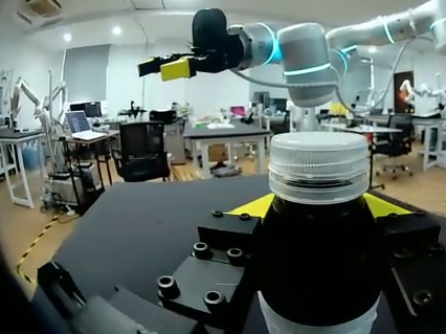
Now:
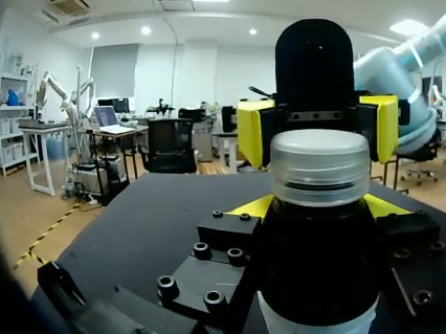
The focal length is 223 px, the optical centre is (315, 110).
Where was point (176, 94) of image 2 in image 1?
[147, 96]
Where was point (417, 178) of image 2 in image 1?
[392, 173]
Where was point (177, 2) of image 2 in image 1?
[148, 0]
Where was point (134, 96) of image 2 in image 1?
[106, 99]
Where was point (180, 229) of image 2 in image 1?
[154, 244]
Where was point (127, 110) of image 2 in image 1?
[99, 114]
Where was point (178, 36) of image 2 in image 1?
[148, 35]
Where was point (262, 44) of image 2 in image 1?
hidden
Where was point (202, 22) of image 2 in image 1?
[172, 21]
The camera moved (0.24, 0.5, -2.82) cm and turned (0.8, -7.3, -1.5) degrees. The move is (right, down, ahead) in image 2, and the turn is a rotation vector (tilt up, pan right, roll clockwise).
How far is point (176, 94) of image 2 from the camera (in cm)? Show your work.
Same point in image 1: (147, 96)
Lens distortion: too large to triangulate
Estimated depth ≈ 372.9 cm
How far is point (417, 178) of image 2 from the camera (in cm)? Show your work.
Same point in image 1: (392, 173)
Lens distortion: too large to triangulate
Estimated depth ≈ 293.6 cm
